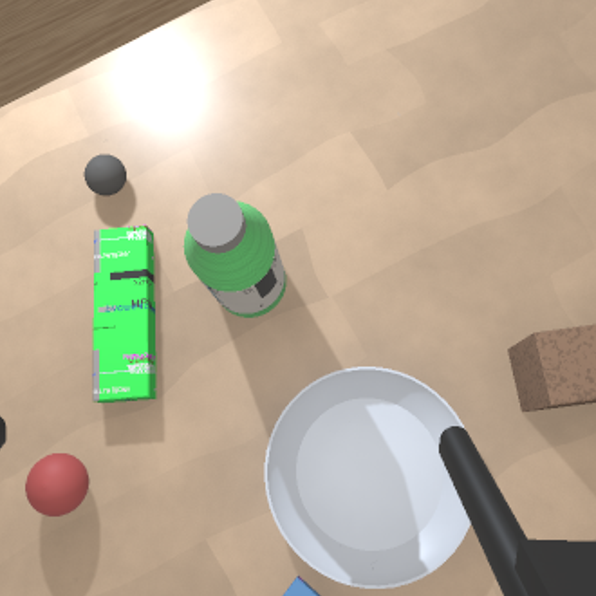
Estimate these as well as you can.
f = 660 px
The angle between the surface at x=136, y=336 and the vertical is 90°.
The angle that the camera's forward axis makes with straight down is 13°.
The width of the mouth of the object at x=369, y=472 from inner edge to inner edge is 131 mm.
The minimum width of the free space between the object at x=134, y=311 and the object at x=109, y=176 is 29 mm.
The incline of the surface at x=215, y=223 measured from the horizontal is 0°.
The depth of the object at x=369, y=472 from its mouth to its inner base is 15 mm.
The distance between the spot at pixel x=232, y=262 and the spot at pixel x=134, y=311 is 123 mm.
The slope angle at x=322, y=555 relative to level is 41°.
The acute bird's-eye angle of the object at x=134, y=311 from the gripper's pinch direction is 84°.
